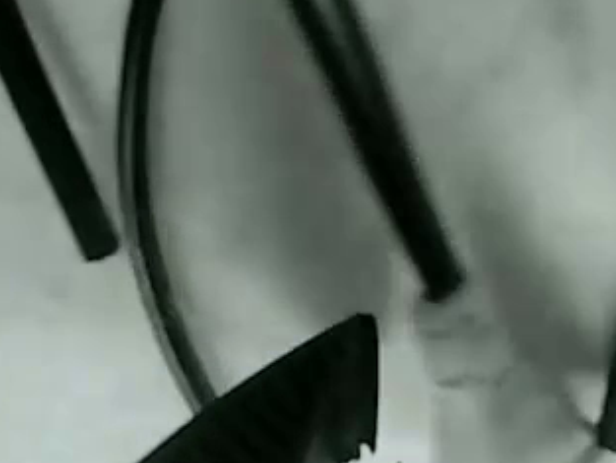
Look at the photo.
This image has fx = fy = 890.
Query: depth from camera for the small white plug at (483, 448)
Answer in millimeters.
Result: 128 millimeters
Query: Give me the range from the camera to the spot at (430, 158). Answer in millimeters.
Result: 109 millimeters
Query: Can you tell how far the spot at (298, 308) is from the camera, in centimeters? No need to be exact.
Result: 12 centimeters
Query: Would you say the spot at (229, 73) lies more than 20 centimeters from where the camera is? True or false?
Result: False
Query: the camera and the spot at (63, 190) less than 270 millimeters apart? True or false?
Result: True
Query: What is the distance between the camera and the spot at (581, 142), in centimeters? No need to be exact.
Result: 11 centimeters
